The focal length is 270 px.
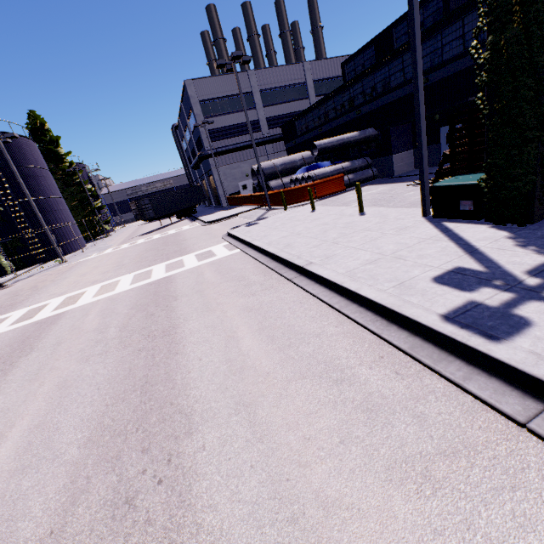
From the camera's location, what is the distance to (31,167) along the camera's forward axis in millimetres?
27375

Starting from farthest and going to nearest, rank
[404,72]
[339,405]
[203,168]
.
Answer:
[203,168] → [404,72] → [339,405]

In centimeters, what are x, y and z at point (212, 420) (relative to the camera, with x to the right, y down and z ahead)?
(-74, 187, 342)

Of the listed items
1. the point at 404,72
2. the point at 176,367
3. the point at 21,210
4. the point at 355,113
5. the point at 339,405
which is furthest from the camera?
the point at 21,210

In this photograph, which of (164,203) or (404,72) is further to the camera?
(164,203)

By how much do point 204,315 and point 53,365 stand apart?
3381 mm

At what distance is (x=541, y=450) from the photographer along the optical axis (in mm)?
2258

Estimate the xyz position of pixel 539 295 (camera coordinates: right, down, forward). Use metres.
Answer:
(3.60, 0.31, 3.66)

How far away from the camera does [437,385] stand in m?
3.08

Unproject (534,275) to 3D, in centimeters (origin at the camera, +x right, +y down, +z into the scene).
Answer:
(395, 6, 410)

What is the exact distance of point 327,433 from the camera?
2.88 metres

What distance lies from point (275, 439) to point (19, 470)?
3368 mm

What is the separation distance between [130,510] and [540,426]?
12.6 feet

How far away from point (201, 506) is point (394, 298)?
371 cm

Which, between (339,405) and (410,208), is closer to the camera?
(339,405)

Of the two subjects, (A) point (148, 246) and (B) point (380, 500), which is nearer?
(B) point (380, 500)

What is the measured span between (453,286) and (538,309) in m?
1.08

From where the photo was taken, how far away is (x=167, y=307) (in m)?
7.52

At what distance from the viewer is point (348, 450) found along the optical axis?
8.71ft

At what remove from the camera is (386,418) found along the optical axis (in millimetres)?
2861

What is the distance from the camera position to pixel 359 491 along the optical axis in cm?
231

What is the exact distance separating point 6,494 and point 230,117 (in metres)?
38.8

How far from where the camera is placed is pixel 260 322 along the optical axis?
5.42 metres
